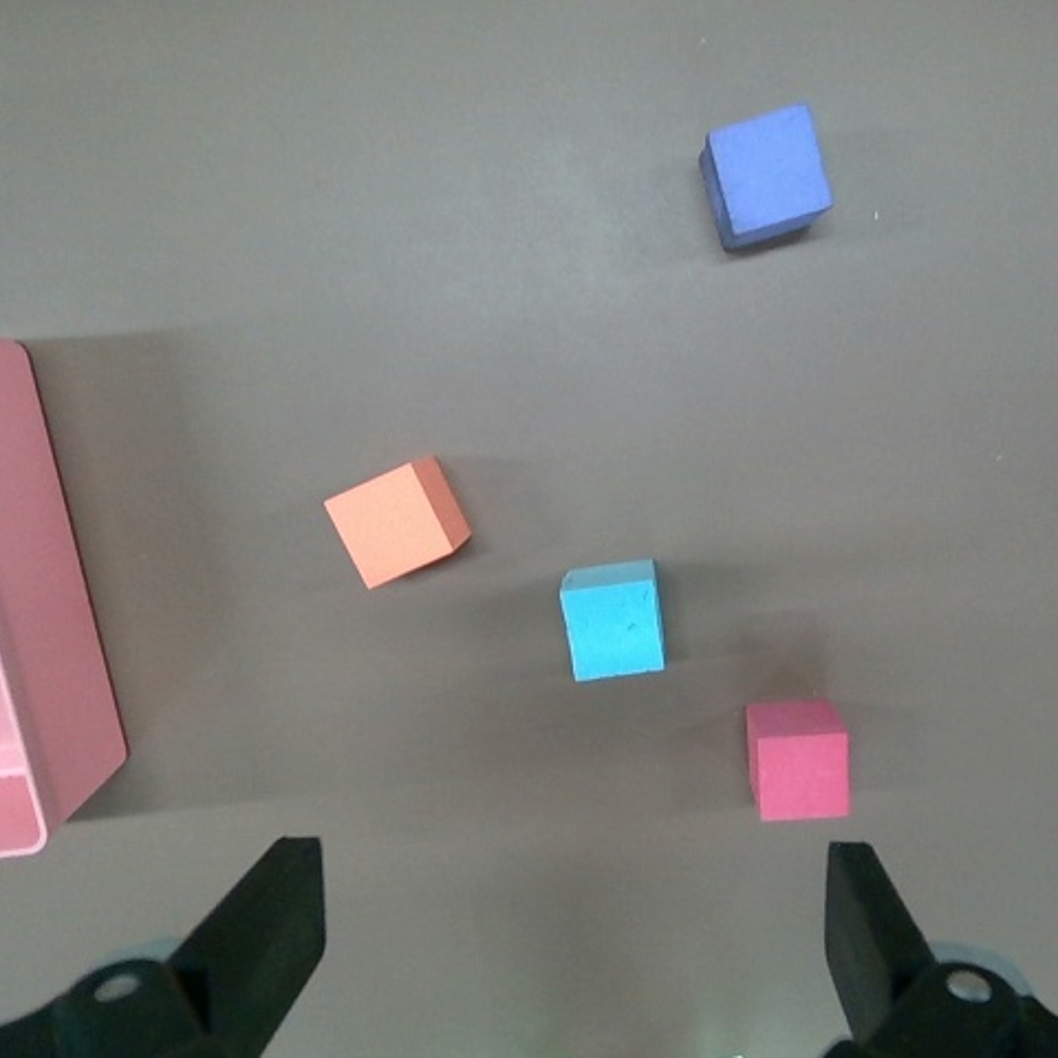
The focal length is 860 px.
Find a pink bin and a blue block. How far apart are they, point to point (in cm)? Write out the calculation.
Pink bin: pixel (20, 726), depth ≈ 50.5 cm
Blue block: pixel (761, 164), depth ≈ 48.3 cm
Gap in the image plane ≈ 54.5 cm
Depth gap = 50.5 − 48.3 = 2.2 cm
Distance = √(gap in the image plane² + depth gap²) = √(54.5² + 2.2²) = 54.5 cm
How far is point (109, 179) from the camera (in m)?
0.538
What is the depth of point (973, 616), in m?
0.594
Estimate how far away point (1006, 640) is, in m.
0.597
